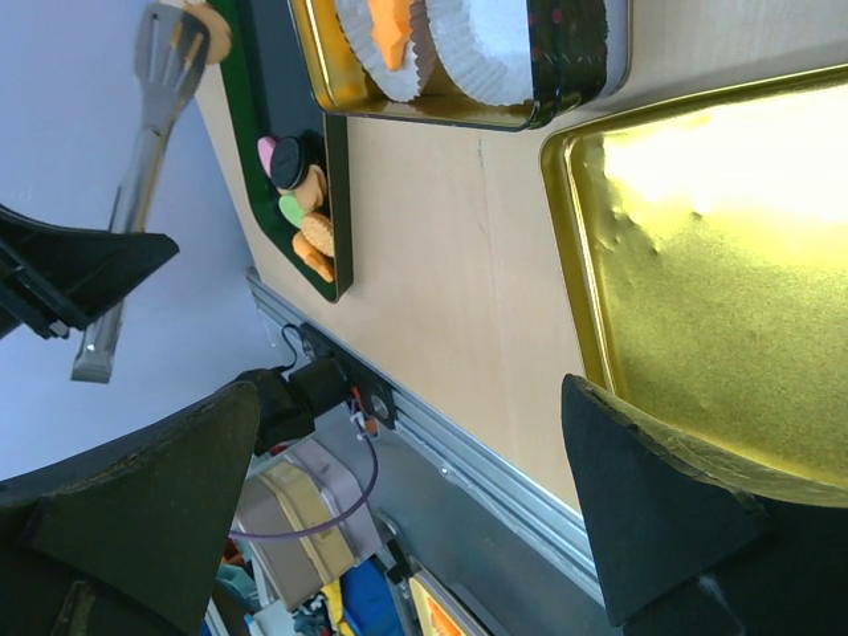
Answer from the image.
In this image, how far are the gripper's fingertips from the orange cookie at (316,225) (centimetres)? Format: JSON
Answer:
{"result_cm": 34.4}
